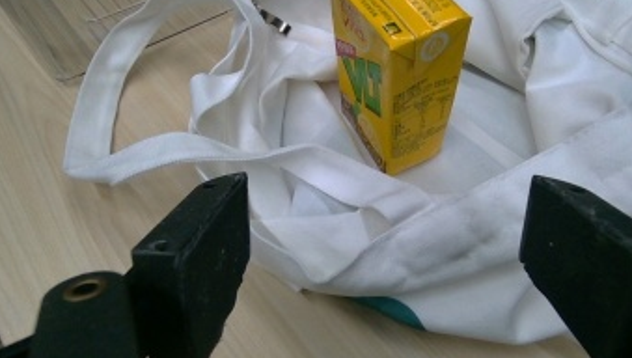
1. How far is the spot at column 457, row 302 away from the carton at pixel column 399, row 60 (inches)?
4.4 inches
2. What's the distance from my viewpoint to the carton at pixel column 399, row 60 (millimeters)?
170 millimeters
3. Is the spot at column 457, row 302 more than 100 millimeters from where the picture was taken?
yes
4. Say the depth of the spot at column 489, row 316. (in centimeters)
17.8 centimeters
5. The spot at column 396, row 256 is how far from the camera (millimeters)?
179 millimeters
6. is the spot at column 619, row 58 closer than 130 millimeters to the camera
no
